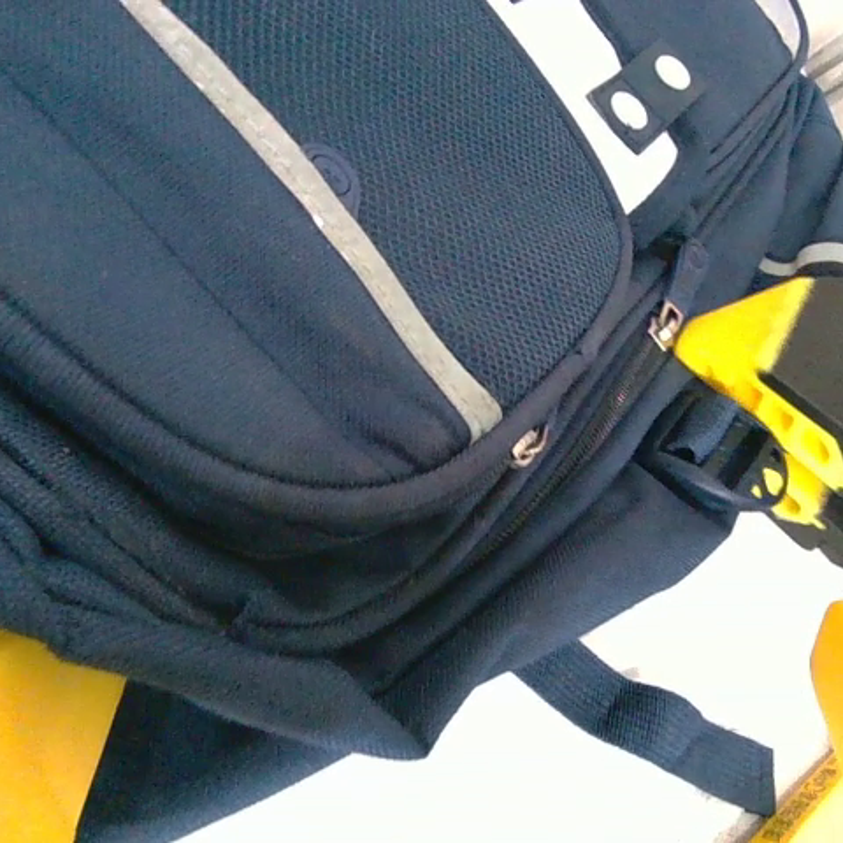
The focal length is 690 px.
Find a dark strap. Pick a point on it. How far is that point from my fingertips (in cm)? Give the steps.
Where the fingertips would meet: at (468, 632), depth: about 9.5 cm
Dark strap: at (648, 720), depth: about 21.6 cm
Ahead = object depth - fingertip depth = 21.6 - 9.5 = 12.1 cm
Right of the fingertips: about 5.8 cm
Down from the fingertips: about 6.6 cm
Distance = sqrt(ahead^2 + right^2 + down^2) = sqrt(12.1^2 + 5.8^2 + 6.6^2) = 15.0 cm
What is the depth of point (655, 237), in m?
0.203
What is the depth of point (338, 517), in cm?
11.1
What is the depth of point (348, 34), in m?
0.134
